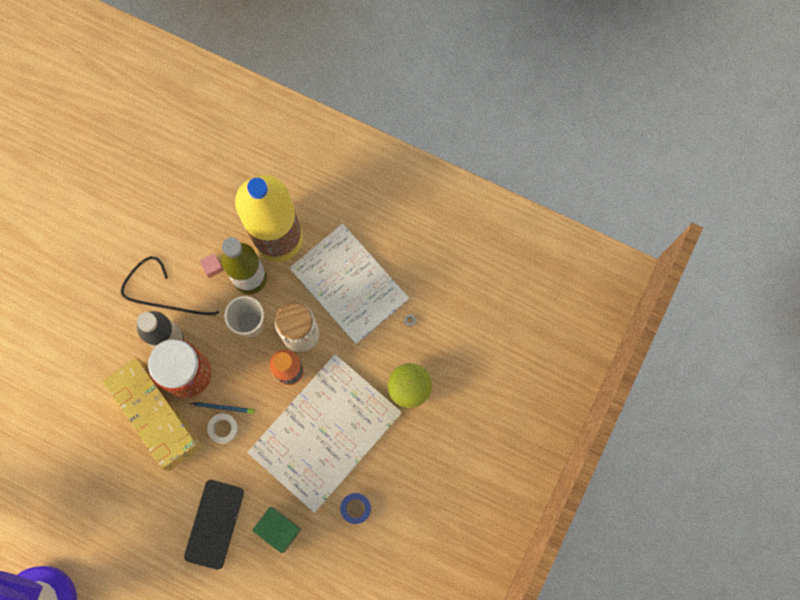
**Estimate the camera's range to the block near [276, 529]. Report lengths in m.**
1.85 m

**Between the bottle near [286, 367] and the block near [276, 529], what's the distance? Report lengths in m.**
0.27 m

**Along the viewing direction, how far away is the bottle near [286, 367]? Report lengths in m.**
1.85 m

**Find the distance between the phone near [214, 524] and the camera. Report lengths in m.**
1.90 m

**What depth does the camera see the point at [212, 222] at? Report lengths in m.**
2.02 m

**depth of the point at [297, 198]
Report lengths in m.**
2.03 m

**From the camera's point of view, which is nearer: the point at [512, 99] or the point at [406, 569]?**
the point at [406, 569]

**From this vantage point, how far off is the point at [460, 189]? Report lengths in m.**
2.03 m

